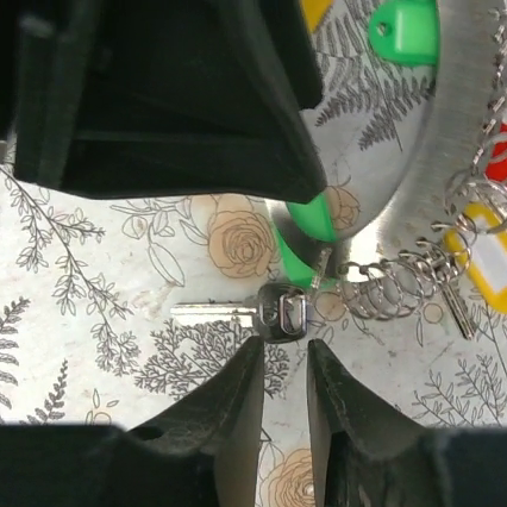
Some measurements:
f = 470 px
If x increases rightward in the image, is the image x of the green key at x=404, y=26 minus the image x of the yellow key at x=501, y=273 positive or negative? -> negative
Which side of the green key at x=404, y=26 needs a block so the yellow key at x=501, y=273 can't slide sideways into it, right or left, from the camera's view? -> right
